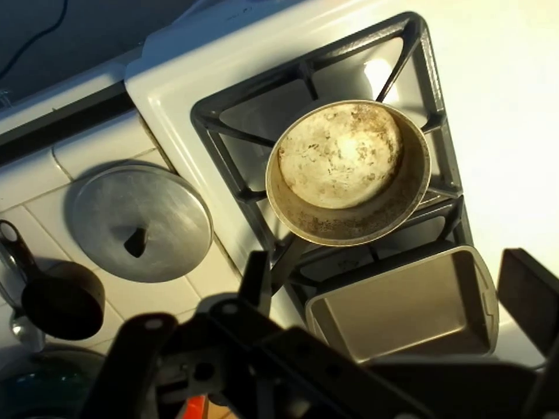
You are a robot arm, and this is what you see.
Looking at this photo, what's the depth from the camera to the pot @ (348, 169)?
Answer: 471 mm
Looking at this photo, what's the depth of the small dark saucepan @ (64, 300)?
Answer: 539 mm
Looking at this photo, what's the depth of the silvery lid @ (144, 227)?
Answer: 497 mm
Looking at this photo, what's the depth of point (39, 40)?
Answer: 1285 mm
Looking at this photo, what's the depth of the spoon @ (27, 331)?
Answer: 581 mm
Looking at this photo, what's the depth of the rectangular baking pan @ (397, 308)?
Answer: 592 mm
